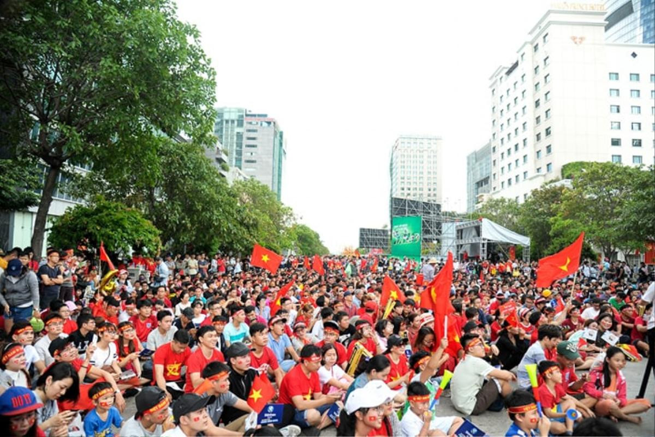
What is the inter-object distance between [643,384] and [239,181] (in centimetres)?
4210

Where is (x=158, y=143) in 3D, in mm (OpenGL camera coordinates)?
(-5206, 2288, -14320)

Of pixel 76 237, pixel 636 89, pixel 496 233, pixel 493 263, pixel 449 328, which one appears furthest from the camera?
pixel 636 89

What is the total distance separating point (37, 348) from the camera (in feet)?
19.1

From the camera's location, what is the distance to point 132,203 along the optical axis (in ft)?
73.8

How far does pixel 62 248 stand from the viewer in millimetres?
14984

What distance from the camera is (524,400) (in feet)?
12.9

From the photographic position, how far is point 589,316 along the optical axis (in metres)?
10.0

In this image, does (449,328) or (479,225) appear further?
(479,225)

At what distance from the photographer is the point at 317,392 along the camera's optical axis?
5125 mm

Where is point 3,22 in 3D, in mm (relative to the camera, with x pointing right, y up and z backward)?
(-5347, 3230, -7695)

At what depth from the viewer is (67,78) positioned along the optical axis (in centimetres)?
1215

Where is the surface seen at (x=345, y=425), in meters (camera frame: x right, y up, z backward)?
(0.14, -1.67, -3.76)

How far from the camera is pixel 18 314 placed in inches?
314

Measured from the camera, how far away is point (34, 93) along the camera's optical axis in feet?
41.4

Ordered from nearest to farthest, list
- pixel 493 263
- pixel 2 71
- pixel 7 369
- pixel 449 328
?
pixel 7 369 < pixel 449 328 < pixel 2 71 < pixel 493 263

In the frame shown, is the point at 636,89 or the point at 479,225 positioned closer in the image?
the point at 479,225

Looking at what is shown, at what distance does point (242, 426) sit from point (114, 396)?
4.51ft

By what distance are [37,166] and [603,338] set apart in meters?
24.1

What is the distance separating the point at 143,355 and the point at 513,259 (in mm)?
27300

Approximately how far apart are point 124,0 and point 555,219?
27.4 meters

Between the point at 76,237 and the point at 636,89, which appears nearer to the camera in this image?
the point at 76,237

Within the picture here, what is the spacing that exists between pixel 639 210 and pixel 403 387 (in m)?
16.7
